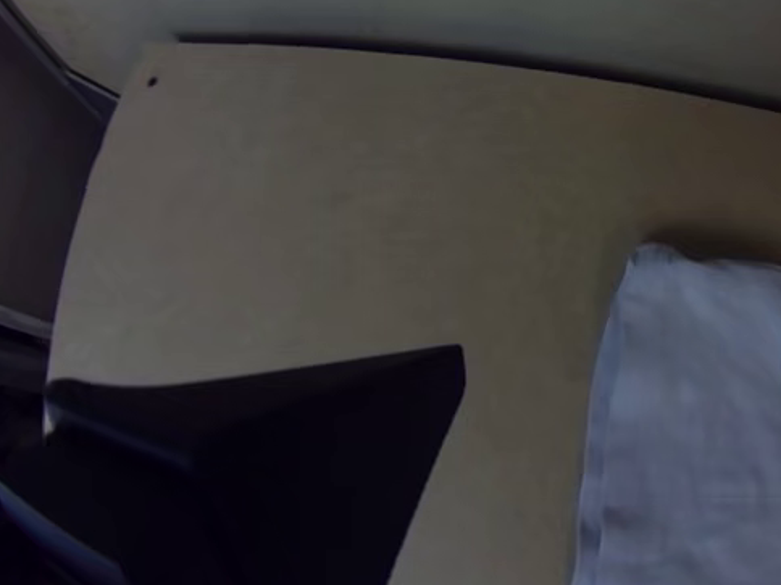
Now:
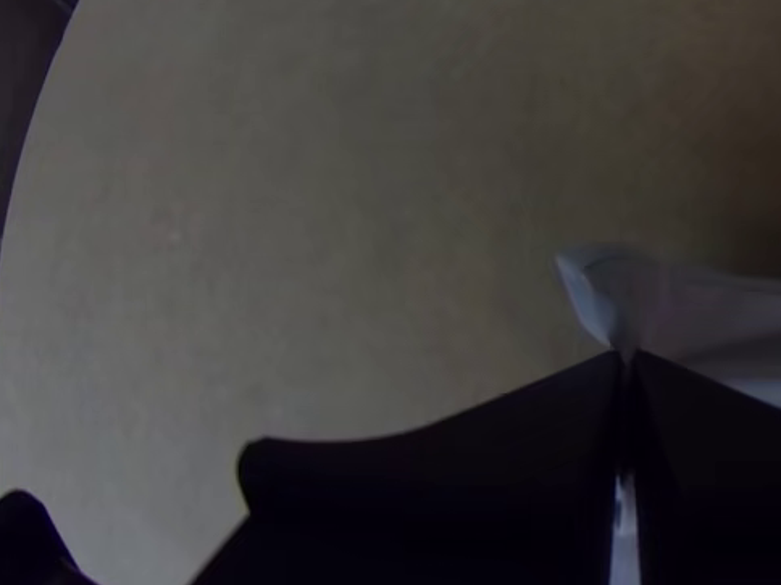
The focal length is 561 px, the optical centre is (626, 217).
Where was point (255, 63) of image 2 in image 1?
[303, 195]
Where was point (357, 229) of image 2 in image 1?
[405, 338]
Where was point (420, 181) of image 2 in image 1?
[454, 301]
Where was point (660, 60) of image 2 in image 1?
[636, 199]
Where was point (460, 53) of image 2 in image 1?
[479, 196]
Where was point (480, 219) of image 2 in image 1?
[503, 331]
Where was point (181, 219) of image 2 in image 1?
[245, 325]
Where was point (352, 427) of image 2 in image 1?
hidden
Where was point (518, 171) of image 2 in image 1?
[530, 293]
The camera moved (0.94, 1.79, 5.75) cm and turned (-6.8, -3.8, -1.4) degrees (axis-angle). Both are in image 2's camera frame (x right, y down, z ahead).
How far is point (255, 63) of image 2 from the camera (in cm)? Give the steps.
Same point in image 1: (303, 195)
Lens distortion: too large to triangulate
Estimated depth ~ 17.2 cm
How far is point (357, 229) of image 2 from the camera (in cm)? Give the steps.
Same point in image 1: (405, 338)
Lens distortion: too large to triangulate
Estimated depth ~ 16.5 cm
